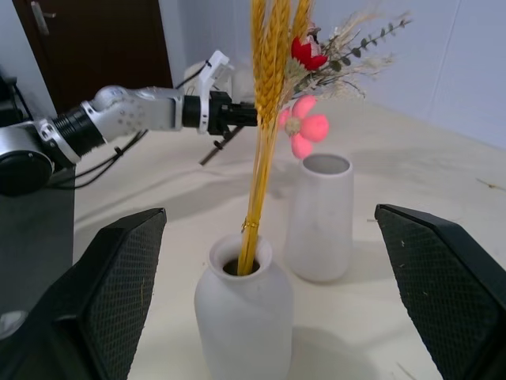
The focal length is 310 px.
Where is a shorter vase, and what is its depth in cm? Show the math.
Position in the image: (319, 247)
Opposite edges: (318, 281), (320, 154)
Span in the image = sqrt((320 - 318)^2 + (281 - 154)^2) = 127 px
True span ≈ 13.9 cm
Depth = focal length * true span / span in the image = 310 * 13.9 / 127 = 33.9 cm
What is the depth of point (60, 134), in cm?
36.9
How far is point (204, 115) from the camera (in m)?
0.426
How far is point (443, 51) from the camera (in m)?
0.643
